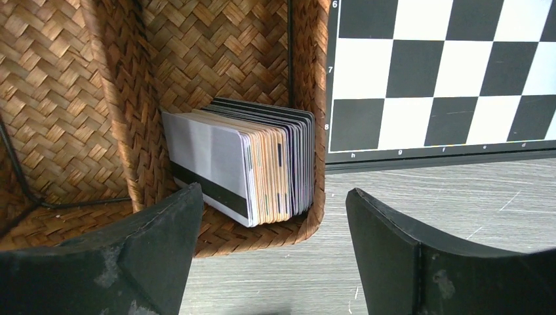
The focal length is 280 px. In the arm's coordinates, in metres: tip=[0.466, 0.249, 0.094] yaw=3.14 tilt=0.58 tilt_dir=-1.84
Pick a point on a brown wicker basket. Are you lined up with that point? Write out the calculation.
Brown wicker basket: pixel (107, 60)
Going straight down, the gripper lands at: (272, 187)
Error right in the picture ≈ -0.069 m
Error up in the picture ≈ 0.065 m
Picture right, in the arm's axes = (cos(yaw), sin(yaw)) = (cos(3.14), sin(3.14)) = (-1.000, 0.002)
Picture up, in the arm's axes = (-sin(yaw), cos(yaw)) = (-0.002, -1.000)
Move = error right * picture right + error up * picture up = -0.069 * (-1.000, 0.002) + 0.065 * (-0.002, -1.000) = (0.069, -0.065) m
Target = tip + move = (0.466, 0.249) + (0.069, -0.065) = (0.535, 0.184) m
Length of the move = sqrt(0.069^2 + (-0.065)^2) = 0.095 m
Lined up (within 0.02 m)? 0.095 >= 0.02, so no
